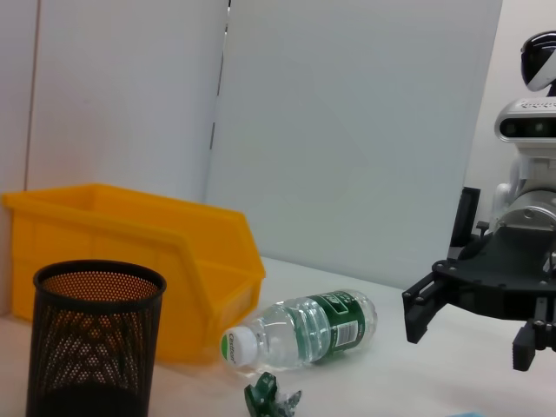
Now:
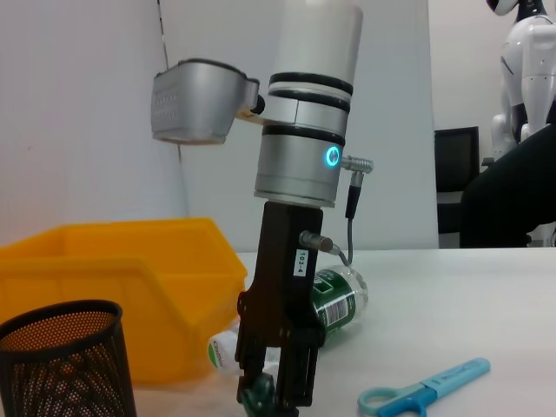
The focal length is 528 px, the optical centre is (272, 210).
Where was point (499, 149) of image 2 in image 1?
[496, 216]
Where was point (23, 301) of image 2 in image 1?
[51, 248]
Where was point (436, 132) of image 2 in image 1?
hidden
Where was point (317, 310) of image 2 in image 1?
[330, 328]
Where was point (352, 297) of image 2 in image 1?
[363, 325]
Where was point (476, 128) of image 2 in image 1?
[478, 190]
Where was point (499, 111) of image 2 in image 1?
[505, 181]
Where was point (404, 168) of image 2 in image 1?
[425, 214]
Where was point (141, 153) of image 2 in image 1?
[179, 132]
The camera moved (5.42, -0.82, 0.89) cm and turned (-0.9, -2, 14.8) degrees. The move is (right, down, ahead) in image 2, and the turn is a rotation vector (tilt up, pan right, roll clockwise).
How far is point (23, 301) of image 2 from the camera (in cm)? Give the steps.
Match in image 1: (51, 248)
Lens distortion: small
With the camera's turn undone = (51, 248) rotated by (0.9, 2, -14.8) degrees = (88, 291)
Disparity in x = 88 − 23 = 65 px
Pixels from centre = 88 − 272 = -184 px
Depth = (focal length × move right − pixels from centre × move ahead) ÷ disparity = (528 × 5.42 − (-184) × 0.89) ÷ 65 = (2861.76 − (-163.76)) ÷ 65 = 3025.52 ÷ 65 = 46.5 cm
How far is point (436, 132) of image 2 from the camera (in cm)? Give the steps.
Match in image 1: hidden, so can't triangulate
Estimated depth ≈ 235.0 cm
